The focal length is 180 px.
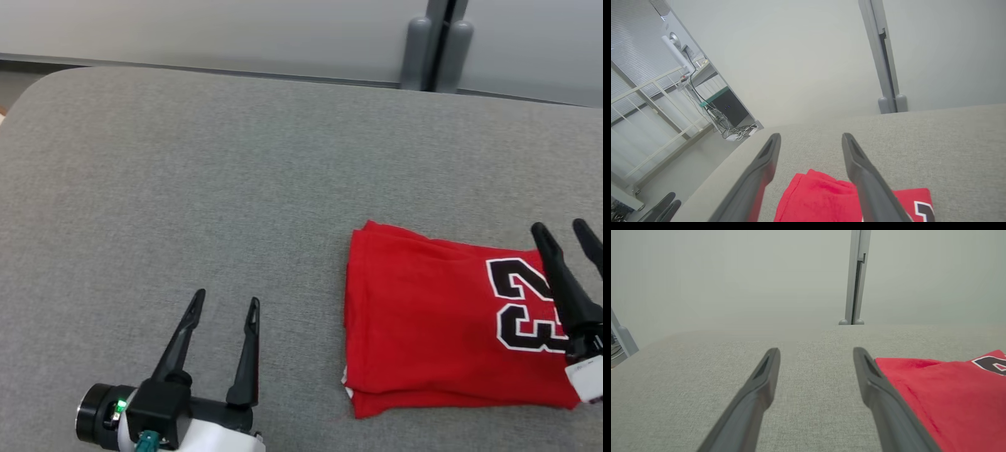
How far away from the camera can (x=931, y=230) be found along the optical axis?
1.993 feet

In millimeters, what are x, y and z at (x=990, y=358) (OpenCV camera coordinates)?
(256, 25, 234)

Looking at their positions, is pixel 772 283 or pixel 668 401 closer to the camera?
pixel 668 401

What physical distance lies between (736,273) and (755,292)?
0.092 meters

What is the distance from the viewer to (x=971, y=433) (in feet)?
0.509

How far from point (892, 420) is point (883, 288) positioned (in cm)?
75.7

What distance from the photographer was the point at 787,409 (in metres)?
0.228

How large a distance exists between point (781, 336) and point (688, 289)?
0.548 m

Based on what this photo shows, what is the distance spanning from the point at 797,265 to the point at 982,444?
68.5cm

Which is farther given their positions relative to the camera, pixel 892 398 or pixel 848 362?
pixel 848 362

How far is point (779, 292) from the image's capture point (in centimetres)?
73.5

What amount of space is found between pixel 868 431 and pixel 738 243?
0.703 m

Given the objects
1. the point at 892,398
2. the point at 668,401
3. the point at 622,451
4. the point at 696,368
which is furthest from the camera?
the point at 696,368

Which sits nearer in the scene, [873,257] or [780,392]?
[780,392]

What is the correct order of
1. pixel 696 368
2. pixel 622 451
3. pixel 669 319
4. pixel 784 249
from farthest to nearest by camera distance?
pixel 669 319
pixel 784 249
pixel 696 368
pixel 622 451

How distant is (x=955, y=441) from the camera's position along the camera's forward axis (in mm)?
150

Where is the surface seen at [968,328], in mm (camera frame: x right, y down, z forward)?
(400, -32, 423)

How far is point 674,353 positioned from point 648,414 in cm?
15.8

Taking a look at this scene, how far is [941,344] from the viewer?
1.136 ft

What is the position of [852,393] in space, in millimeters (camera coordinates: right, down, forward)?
(59, 70, 243)

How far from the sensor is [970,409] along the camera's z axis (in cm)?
17.3

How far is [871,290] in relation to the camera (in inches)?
28.80

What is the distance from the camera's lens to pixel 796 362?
0.312 meters
